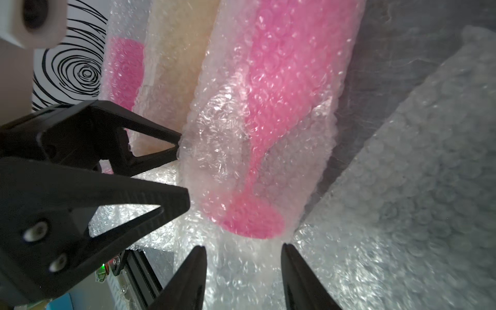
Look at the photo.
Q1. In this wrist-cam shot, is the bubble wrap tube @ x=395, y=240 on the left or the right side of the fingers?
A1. Right

